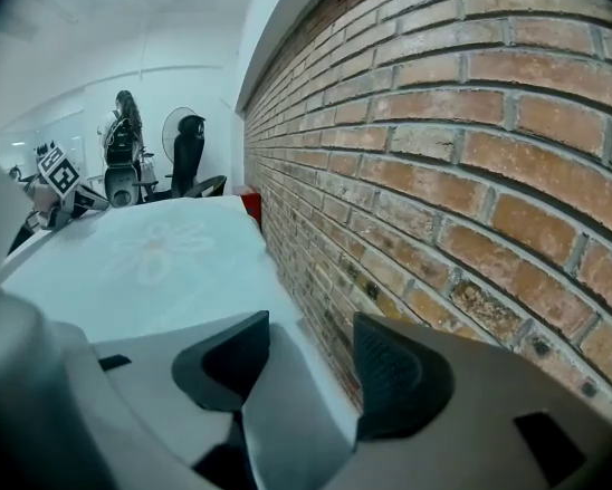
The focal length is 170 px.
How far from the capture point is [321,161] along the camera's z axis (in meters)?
0.456

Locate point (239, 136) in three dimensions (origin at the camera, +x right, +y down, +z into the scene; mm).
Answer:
(-1024, -1631, 2164)

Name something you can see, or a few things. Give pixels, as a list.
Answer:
- brick wall [489, 176]

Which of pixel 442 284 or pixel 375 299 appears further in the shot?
pixel 375 299

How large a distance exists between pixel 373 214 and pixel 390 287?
0.149 m

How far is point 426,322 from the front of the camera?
0.239 m

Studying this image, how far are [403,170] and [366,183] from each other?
0.290ft

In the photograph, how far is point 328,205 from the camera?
1.501ft

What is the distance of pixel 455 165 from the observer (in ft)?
0.537

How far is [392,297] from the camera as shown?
30.3 centimetres

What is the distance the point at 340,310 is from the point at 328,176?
15.44 inches

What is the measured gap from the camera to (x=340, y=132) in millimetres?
358

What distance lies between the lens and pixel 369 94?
0.252 m

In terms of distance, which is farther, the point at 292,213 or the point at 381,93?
the point at 292,213

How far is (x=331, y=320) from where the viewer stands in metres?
0.546

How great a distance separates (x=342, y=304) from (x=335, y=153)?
41.6 cm

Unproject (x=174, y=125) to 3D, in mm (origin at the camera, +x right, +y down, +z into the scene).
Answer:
(-1775, -1558, 1590)

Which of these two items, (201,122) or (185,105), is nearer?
(201,122)
